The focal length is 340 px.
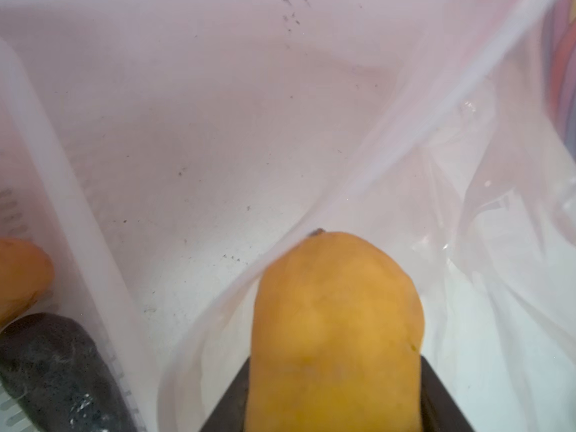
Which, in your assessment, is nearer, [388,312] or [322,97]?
[388,312]

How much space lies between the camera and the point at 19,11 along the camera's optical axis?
31.1 centimetres

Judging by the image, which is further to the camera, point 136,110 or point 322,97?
point 322,97

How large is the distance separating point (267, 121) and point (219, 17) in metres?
0.123

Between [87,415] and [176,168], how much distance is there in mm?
168

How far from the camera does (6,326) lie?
230 millimetres

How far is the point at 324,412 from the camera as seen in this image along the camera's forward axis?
0.233 feet

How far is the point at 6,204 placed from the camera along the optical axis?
26.9 cm

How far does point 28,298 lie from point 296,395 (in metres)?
0.217

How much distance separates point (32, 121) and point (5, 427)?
0.578 feet

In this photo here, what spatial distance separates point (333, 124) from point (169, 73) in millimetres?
165

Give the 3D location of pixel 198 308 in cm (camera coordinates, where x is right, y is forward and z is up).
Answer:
(-6.6, 28.0, -6.5)

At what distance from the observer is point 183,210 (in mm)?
296

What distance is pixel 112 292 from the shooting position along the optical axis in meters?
0.177

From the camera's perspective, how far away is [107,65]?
0.315 metres

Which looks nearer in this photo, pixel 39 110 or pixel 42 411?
pixel 39 110

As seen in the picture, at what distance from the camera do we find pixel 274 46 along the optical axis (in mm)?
360

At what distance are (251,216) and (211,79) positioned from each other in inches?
5.32

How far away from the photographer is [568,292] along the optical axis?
363 mm

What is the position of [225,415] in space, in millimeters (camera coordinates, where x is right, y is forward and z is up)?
(-12, 77, -39)

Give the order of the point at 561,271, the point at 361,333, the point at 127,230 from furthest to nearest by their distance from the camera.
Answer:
the point at 561,271
the point at 127,230
the point at 361,333

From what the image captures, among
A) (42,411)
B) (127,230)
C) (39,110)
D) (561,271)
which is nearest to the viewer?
(39,110)

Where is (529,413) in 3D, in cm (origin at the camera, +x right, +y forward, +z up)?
(23.7, 31.3, -18.0)
